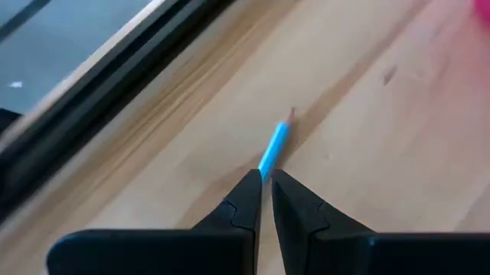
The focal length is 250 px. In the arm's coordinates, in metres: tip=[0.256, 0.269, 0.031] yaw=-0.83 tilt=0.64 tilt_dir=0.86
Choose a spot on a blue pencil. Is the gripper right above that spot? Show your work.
Blue pencil: pixel (271, 156)
Where the gripper would land: (269, 188)
Error right in the image ≈ 0.001 m
Error up in the image ≈ 0.018 m
Image right, in the arm's axes = (cos(yaw), sin(yaw)) = (cos(-0.83), sin(-0.83)) = (0.675, -0.738)
Image up, in the arm's axes = (-sin(yaw), cos(yaw)) = (0.738, 0.675)
Move = error right × image right + error up × image up = 0.001 × (0.675, -0.738) + 0.018 × (0.738, 0.675) = (0.014, 0.011) m
Target = tip + move = (0.256, 0.269) + (0.014, 0.011) = (0.270, 0.280) m
Length of the move = √(0.014² + 0.011²) = 0.018 m
Lined up (within 0.02 m)? 0.018 < 0.02, so yes
